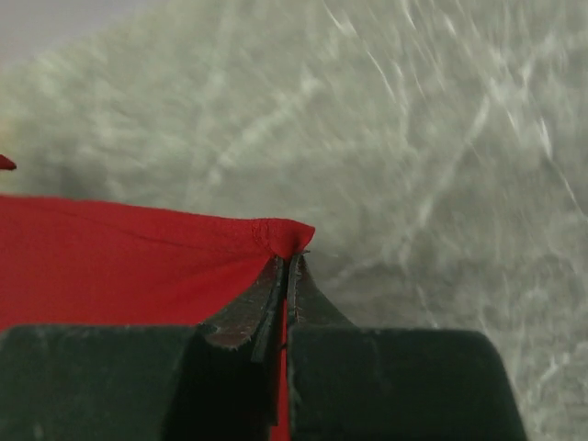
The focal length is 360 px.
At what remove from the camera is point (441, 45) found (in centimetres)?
33.0

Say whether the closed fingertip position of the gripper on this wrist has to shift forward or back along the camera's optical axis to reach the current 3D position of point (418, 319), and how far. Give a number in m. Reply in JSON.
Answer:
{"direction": "forward", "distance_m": 0.145}

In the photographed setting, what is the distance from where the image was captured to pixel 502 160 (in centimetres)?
29.4

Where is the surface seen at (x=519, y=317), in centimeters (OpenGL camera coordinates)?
(16.4, -7.4, -26.9)

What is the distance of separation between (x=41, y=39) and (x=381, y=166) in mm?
573

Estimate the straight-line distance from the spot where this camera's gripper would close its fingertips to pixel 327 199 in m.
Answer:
0.20

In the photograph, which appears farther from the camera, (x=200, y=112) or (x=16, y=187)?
(x=16, y=187)

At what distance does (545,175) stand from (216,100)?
33.6 centimetres

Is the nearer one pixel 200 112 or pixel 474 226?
pixel 474 226

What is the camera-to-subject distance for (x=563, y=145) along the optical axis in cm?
27.9

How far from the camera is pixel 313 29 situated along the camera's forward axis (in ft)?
1.26

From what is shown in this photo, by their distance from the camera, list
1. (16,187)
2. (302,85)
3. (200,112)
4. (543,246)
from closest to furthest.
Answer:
(543,246)
(302,85)
(200,112)
(16,187)

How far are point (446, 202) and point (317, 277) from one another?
13.0 cm

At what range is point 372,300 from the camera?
311mm

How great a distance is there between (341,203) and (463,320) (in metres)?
0.14

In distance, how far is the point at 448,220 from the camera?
300 mm

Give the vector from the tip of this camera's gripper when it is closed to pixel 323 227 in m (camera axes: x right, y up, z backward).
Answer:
(0.026, 0.010, -0.190)

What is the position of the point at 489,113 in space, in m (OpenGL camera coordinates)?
(0.159, 0.089, -0.304)

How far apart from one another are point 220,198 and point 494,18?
1.016ft

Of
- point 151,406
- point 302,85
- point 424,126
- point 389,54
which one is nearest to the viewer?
point 151,406

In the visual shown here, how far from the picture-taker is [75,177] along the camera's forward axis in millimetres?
483

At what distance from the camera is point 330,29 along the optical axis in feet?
1.24

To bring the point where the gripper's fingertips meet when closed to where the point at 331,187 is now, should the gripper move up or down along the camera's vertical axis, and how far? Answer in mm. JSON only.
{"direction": "up", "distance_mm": 48}

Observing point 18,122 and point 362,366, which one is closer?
point 362,366

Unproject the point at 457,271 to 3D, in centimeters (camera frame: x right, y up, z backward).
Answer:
(12.6, -4.3, -29.1)

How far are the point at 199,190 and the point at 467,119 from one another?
0.28 metres

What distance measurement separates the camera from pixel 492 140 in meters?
0.30
